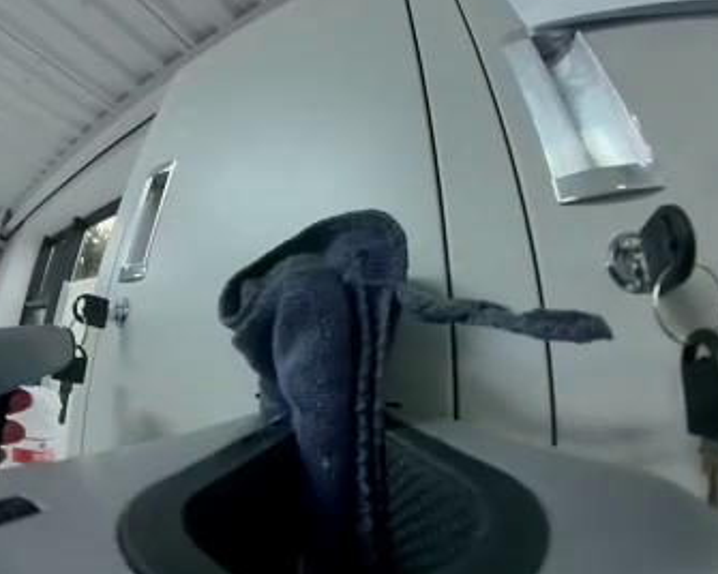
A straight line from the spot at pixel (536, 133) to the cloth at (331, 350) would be 12 cm long.
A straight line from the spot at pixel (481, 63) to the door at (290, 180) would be 12 cm long.
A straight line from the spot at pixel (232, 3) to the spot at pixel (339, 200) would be 152 cm long.
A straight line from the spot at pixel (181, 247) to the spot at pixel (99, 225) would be 271 cm long.
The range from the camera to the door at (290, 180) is 17 cm.
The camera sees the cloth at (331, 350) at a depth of 9 cm.
